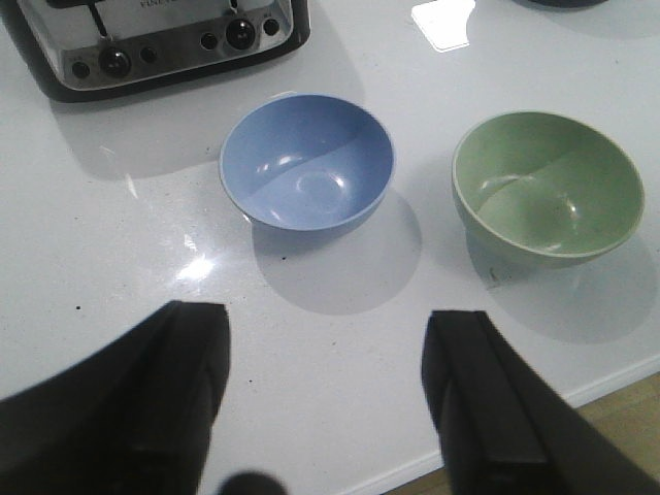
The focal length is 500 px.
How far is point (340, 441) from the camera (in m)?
0.327
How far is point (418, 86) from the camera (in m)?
0.502
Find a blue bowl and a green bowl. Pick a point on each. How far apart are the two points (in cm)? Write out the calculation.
Blue bowl: at (307, 160), depth ≈ 44.0 cm
Green bowl: at (549, 193), depth ≈ 41.9 cm
Offset across the image ≈ 20.2 cm
Depth offset = 44.0 - 41.9 = 2.1 cm
Distance = √(offset across the image² + depth offset²) = √(20.2² + 2.1²) = 20.3 cm
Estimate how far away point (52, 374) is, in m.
0.351
